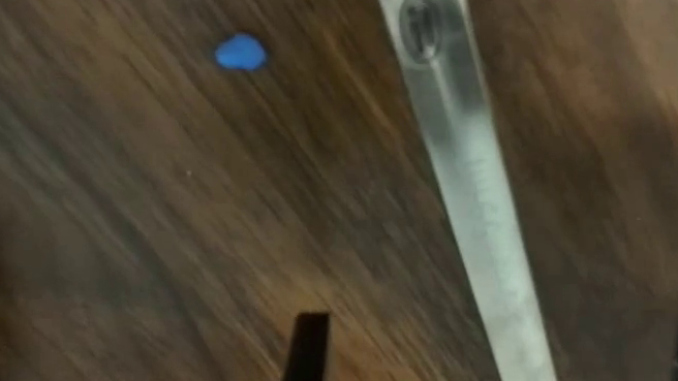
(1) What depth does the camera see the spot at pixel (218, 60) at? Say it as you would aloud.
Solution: one hundred fifty-four millimetres
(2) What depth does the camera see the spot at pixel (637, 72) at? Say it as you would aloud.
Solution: one hundred sixty millimetres
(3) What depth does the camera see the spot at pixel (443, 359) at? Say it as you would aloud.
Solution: one hundred ninety millimetres
